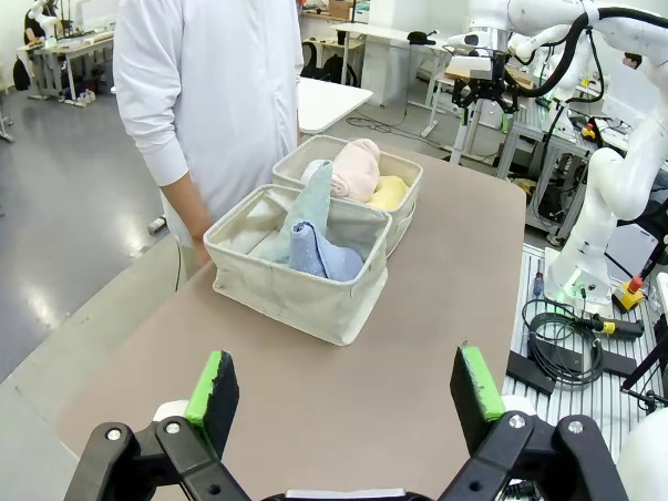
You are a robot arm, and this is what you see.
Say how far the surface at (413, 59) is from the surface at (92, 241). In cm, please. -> 381.0 centimetres
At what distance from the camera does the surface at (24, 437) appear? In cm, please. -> 113.6 centimetres
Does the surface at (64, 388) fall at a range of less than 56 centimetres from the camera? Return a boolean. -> False
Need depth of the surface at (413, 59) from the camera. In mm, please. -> 4197 millimetres
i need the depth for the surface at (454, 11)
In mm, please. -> 3764 millimetres
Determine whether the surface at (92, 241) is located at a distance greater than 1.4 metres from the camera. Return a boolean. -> True
